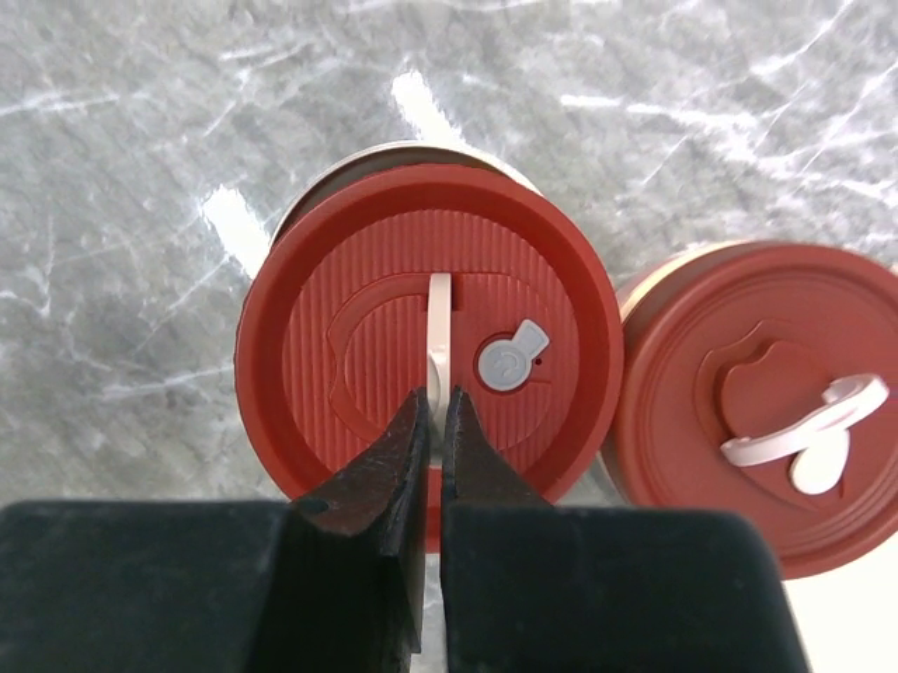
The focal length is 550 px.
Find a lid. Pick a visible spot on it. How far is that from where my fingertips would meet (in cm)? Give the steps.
Where the fingertips would meet: at (439, 402), depth: about 14.9 cm
Lid: at (331, 335), depth: about 16.4 cm
Ahead = object depth - fingertip depth = 16.4 - 14.9 = 1.5 cm
Right of the fingertips: about -3.3 cm
Down from the fingertips: about -1.8 cm
Straight-line distance = sqrt(ahead^2 + right^2 + down^2) = sqrt(1.5^2 + (-3.3)^2 + (-1.8)^2) = 4.0 cm
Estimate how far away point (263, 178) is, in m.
0.24
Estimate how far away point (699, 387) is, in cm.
17.7
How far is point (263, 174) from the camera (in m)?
0.24
